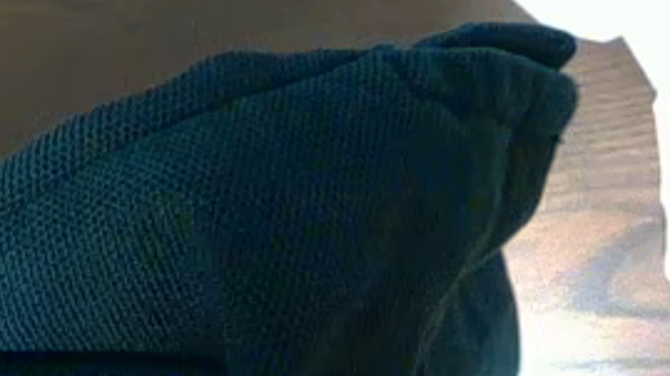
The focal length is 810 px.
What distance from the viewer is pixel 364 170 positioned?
110 millimetres

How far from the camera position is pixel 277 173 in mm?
105

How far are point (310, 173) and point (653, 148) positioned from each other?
1.188ft

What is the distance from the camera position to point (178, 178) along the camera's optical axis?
3.95 inches

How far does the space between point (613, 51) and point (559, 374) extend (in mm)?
170

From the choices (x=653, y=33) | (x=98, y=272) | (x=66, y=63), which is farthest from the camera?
(x=66, y=63)

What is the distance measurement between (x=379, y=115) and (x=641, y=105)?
13.94 inches

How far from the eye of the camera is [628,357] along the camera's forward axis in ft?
1.40

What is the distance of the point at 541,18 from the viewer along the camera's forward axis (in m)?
0.44

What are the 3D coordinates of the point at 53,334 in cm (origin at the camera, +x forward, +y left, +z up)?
(10.0, 3.6, -1.9)

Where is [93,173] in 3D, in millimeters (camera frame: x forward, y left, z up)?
(99, 30, 2)

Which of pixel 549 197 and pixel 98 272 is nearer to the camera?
pixel 98 272

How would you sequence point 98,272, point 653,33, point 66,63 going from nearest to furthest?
point 98,272 < point 653,33 < point 66,63

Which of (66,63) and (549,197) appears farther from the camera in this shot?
(66,63)

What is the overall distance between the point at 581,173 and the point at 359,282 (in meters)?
0.35

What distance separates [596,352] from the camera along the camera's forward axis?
42.9 cm

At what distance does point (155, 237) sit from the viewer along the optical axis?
3.93 inches

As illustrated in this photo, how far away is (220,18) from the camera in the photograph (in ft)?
1.54

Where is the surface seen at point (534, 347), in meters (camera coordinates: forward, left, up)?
(0.434, -0.102, -0.083)

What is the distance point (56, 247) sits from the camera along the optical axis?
9.7cm

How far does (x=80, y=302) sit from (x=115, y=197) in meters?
0.01

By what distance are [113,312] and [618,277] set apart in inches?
14.60

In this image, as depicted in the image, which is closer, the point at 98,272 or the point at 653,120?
the point at 98,272
